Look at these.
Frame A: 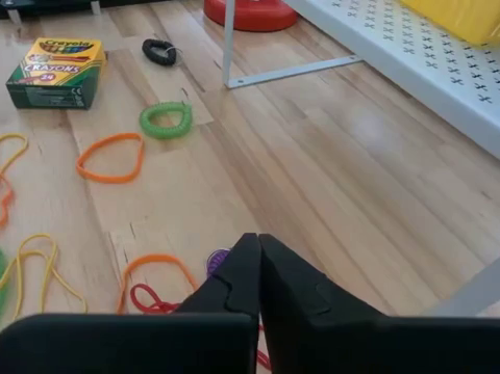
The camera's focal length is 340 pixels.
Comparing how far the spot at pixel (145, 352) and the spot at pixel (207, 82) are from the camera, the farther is the spot at pixel (207, 82).
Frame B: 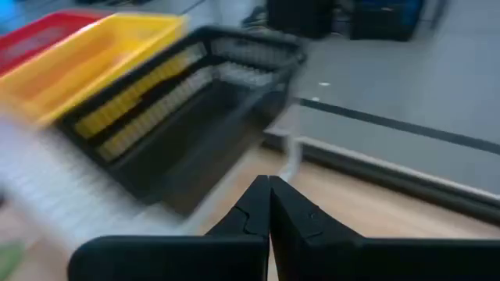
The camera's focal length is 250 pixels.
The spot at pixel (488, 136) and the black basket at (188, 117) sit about 1.683 metres from each other.
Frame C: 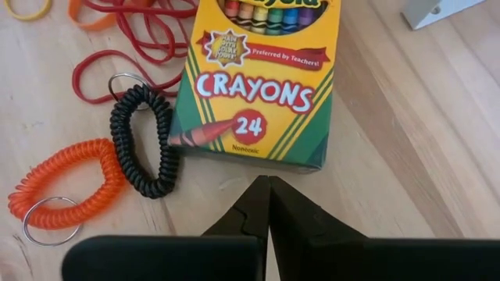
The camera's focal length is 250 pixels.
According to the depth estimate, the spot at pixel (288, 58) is 0.121 metres from the camera.
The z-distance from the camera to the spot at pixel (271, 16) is 0.125 metres.
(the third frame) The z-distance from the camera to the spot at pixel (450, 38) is 0.155 metres.
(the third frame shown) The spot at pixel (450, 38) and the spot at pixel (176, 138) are 0.174 metres apart.
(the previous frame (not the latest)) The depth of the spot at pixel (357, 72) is 1.834 metres.
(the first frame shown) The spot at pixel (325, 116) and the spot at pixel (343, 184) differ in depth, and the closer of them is the spot at pixel (343, 184).
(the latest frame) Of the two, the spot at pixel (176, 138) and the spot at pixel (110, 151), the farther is the spot at pixel (110, 151).
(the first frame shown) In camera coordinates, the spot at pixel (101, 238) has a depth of 0.245 metres.
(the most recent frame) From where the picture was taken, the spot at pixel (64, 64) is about 0.155 metres away.
